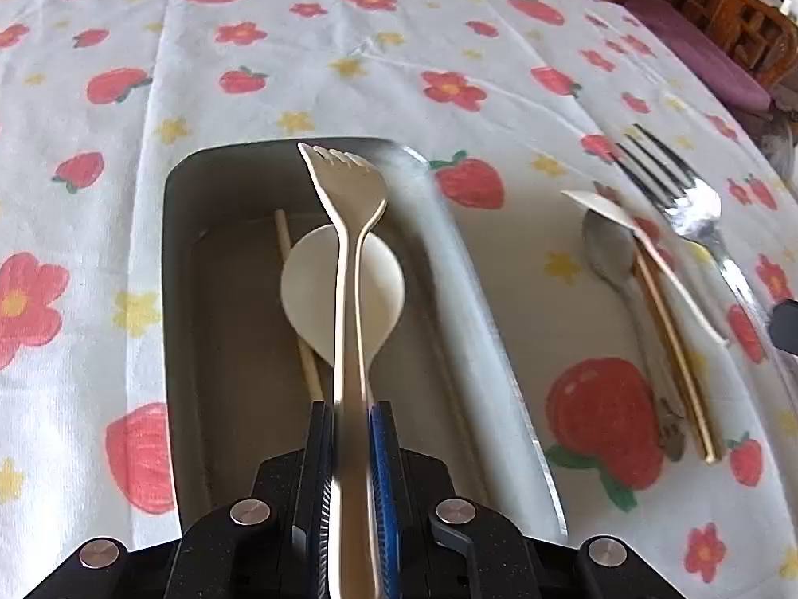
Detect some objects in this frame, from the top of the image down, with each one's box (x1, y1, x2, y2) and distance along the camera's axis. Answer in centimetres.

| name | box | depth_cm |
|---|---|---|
| gray metal tray | [162, 138, 565, 543] | 20.7 |
| silver metal spoon | [582, 210, 690, 460] | 28.0 |
| white plastic spoon | [280, 225, 405, 374] | 21.2 |
| gold utensil handle | [634, 236, 722, 464] | 23.9 |

